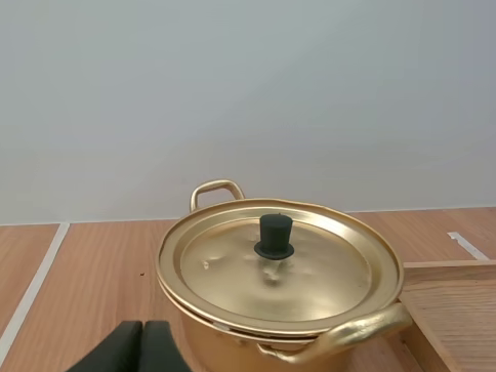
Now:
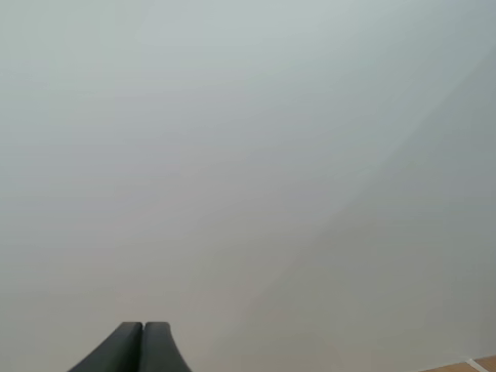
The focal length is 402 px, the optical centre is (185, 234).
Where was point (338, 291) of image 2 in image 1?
[423, 64]
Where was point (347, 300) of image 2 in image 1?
[431, 82]
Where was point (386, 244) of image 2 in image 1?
out of view
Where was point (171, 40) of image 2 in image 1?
out of view
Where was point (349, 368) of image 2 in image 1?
[399, 186]
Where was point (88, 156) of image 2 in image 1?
out of view
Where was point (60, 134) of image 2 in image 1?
out of view
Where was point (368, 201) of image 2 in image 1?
out of view
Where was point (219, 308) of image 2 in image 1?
[244, 59]
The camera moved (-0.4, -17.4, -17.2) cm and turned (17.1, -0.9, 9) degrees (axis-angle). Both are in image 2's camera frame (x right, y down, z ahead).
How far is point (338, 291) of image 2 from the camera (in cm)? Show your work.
In image 1: (423, 64)
Lens distortion: small
Corrected for the turn = (423, 64) rotated by (-17.1, 0.9, -9) degrees = (392, 160)
Parallax in y = 160 - 291 = -131 px
Pixels from centre = 160 - 234 = -74 px
Depth = (focal length * move down - pixels from centre * move ahead) / parallax = (402 * (-17.4) - (-74) * (-17.2)) / (-131) = (-6994.8 - 1272.8) / (-131) = -8267.6 / (-131) = 63.1 cm
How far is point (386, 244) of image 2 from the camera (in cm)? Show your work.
In image 1: out of view, so can't triangulate
Depth ≈ 60.6 cm
